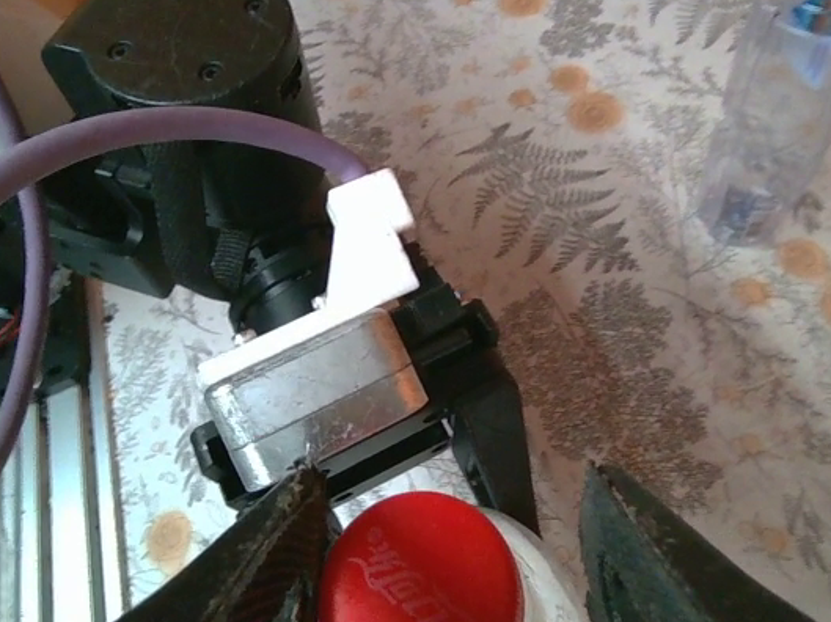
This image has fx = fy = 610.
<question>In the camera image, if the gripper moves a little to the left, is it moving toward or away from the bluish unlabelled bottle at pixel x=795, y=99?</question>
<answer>away from</answer>
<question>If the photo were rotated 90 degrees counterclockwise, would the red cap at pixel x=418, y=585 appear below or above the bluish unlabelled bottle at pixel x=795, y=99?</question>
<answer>below</answer>
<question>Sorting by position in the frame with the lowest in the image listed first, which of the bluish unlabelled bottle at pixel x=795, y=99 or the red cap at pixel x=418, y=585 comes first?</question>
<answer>the red cap</answer>
